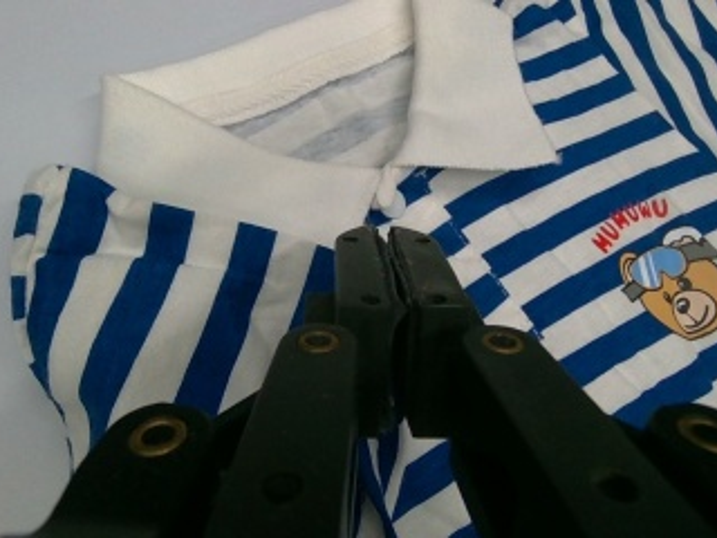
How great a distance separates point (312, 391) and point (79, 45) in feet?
0.471

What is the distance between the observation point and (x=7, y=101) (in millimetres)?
136

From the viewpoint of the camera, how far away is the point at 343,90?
153 mm

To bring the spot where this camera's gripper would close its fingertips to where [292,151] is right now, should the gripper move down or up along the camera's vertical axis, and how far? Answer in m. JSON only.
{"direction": "up", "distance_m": 0.037}

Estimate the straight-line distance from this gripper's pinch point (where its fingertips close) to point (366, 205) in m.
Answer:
0.031

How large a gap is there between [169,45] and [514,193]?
0.393 feet

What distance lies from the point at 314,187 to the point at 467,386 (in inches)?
3.08

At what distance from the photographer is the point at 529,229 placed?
152mm

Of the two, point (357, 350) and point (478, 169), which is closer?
point (357, 350)

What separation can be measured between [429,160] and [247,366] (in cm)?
7.7

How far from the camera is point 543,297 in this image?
14.3 cm

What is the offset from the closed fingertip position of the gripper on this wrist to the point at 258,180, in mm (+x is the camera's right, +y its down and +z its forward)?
(-35, -26, 19)

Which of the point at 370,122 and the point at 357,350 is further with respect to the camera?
the point at 370,122

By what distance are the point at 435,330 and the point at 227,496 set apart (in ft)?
0.145

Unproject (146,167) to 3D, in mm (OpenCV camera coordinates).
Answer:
(-55, -26, 124)

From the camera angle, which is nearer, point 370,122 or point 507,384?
point 507,384

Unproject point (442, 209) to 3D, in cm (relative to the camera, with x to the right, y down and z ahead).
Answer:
(2.5, -1.8, 14.5)

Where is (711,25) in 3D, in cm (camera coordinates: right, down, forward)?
(14.8, -10.2, 20.5)

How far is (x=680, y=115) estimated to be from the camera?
0.183 m

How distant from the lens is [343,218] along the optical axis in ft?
0.433

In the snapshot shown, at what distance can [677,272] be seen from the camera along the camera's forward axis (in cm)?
15.7

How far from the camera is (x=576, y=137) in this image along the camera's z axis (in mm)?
168

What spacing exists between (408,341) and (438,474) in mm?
54

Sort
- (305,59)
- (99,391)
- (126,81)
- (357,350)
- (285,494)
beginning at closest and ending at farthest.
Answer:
(285,494) → (357,350) → (99,391) → (126,81) → (305,59)

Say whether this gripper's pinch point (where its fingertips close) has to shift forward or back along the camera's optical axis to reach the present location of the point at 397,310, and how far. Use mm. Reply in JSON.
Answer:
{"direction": "back", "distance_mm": 26}

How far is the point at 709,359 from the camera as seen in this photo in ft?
0.487

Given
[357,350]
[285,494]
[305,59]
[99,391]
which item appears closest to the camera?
[285,494]
